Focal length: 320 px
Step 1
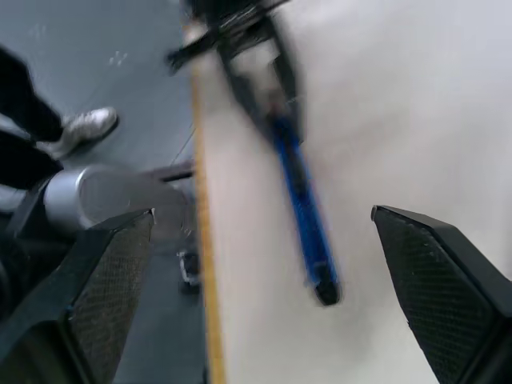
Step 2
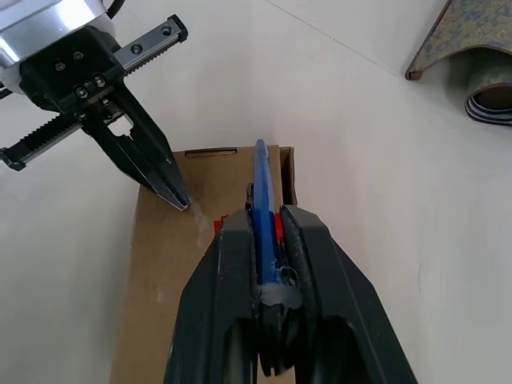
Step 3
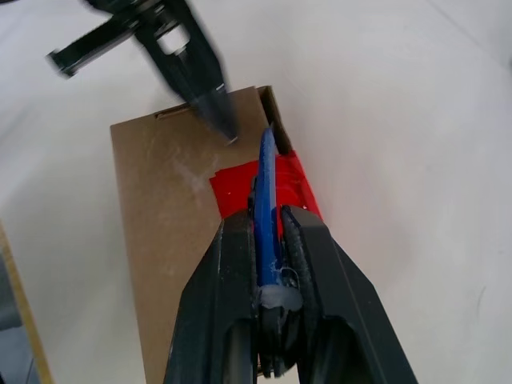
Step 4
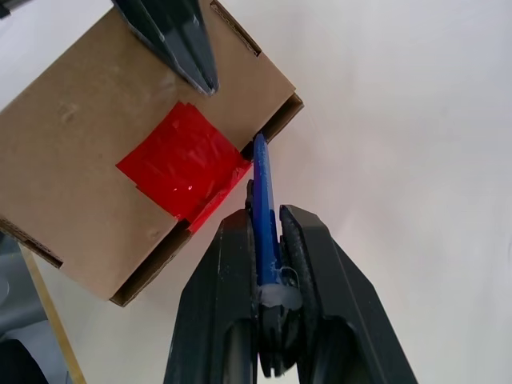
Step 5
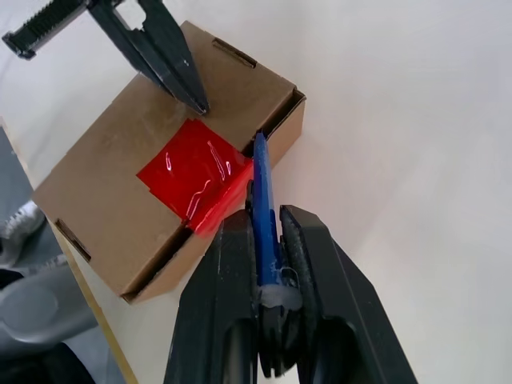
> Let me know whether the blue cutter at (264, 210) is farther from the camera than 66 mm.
Yes
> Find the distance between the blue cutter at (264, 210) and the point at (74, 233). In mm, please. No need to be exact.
127
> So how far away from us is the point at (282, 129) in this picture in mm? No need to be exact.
171
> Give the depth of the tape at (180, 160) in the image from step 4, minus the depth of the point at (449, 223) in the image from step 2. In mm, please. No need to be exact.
-98
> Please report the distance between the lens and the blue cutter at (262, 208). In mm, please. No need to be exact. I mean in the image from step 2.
85
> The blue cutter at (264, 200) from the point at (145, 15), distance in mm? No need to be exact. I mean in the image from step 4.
78
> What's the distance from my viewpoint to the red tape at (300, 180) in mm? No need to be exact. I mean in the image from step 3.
154
